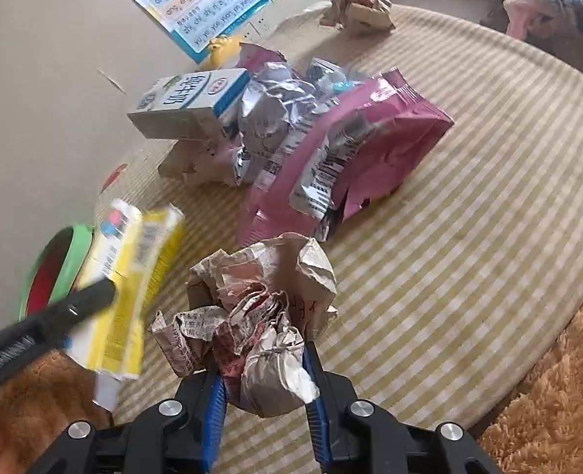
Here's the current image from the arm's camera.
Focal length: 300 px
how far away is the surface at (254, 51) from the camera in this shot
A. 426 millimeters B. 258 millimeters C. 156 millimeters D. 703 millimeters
B

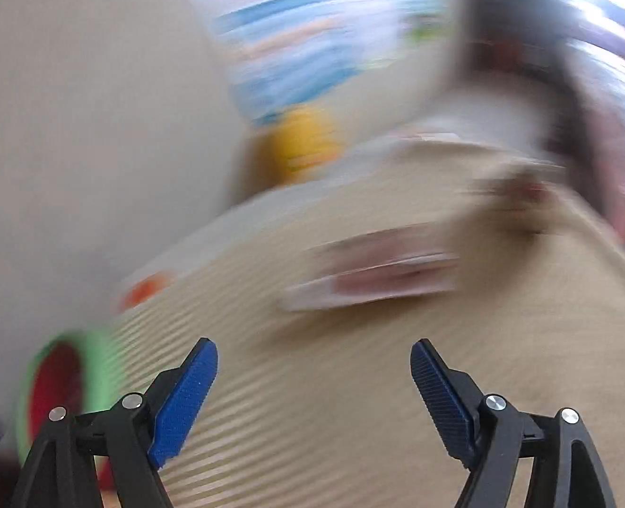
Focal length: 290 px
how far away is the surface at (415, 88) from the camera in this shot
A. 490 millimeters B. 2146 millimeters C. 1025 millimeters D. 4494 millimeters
C

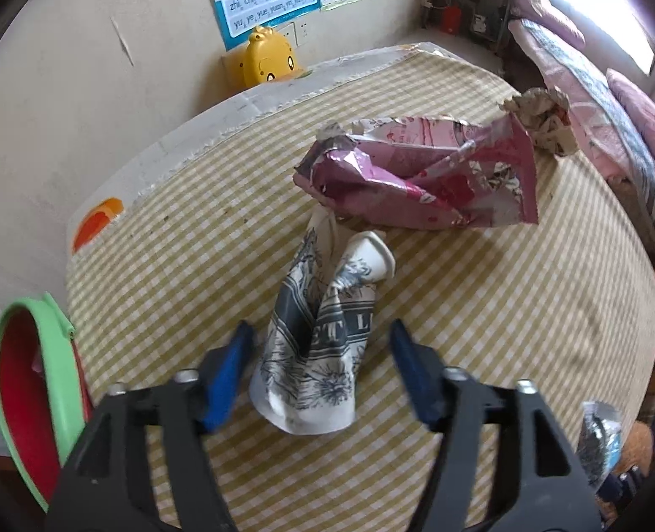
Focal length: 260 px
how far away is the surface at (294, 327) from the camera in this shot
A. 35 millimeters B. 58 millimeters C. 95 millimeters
C

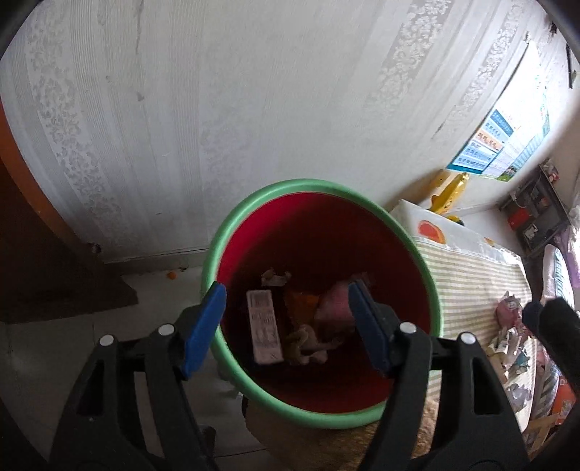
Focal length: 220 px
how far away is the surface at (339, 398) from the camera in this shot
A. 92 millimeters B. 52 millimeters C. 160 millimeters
C

